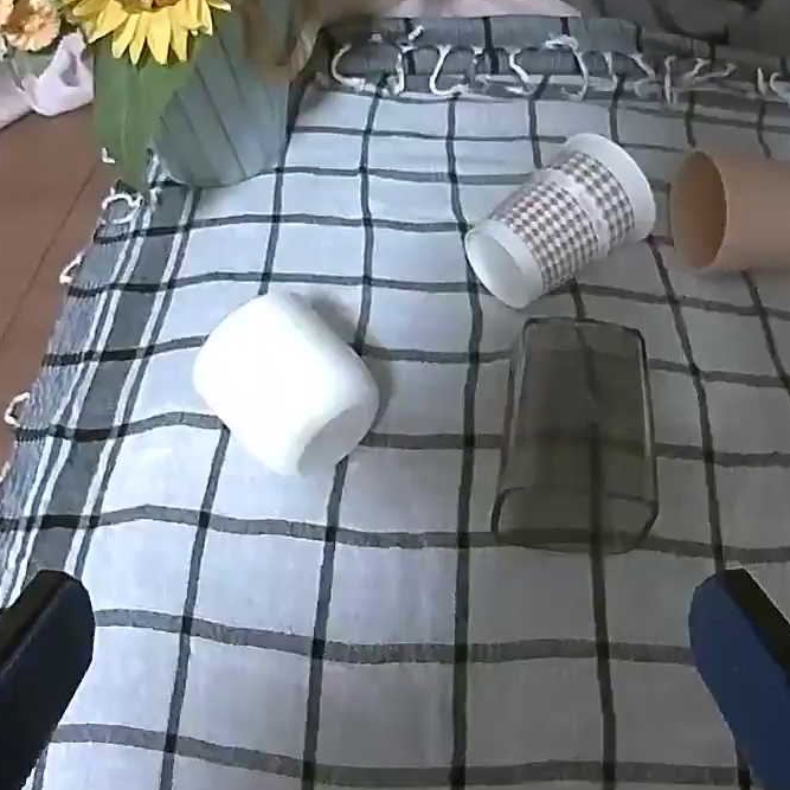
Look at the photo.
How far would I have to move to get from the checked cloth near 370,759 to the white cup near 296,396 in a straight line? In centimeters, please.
15.4 cm
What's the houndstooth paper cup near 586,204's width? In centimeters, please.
Around 5.7 cm across.
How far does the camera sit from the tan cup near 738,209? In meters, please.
It's roughly 0.359 m from the lens.
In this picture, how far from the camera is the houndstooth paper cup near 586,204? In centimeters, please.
Approximately 37.1 cm.
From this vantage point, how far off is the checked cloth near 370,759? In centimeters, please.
The checked cloth near 370,759 sits about 25.8 cm away.
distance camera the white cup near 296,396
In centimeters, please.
Maybe 30.6 cm.
